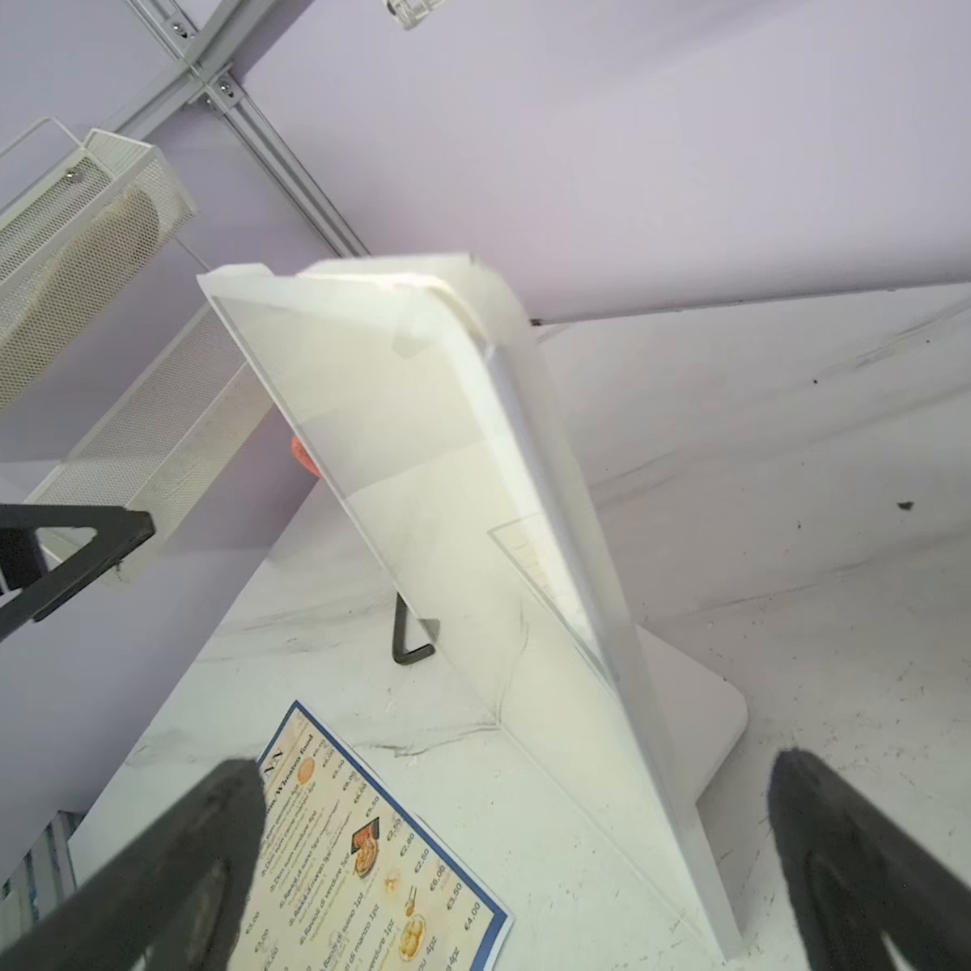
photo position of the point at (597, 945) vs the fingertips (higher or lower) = lower
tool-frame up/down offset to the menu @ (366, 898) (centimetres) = down 31
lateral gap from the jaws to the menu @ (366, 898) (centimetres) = left 10
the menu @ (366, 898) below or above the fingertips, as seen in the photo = below
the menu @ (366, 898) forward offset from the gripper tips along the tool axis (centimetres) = 14
